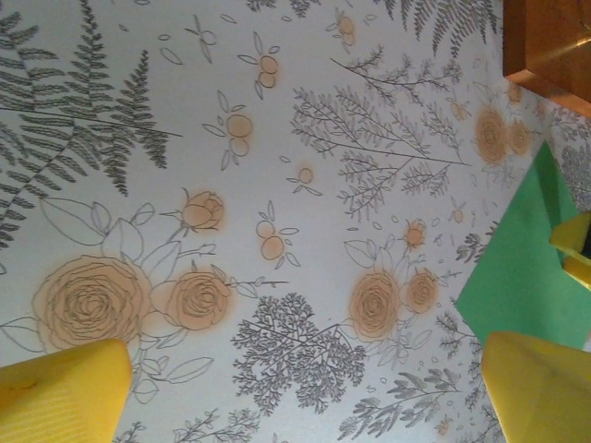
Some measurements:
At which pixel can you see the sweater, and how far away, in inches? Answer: Not in frame
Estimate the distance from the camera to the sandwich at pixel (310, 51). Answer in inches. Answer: Not found
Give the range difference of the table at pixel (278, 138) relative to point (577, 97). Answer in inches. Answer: Approx. -6 inches
